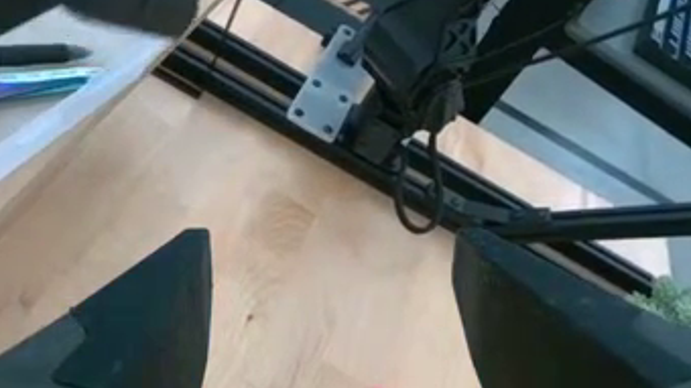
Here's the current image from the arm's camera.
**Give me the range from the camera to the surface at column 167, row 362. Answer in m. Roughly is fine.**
The camera is separated from the surface at column 167, row 362 by 0.08m.

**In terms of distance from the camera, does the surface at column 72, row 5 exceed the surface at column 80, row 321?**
yes

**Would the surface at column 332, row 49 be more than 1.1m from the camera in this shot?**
no

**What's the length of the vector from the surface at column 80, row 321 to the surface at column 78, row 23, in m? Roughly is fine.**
The distance of the surface at column 80, row 321 from the surface at column 78, row 23 is about 0.32m.

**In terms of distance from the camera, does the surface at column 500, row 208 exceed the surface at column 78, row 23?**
yes

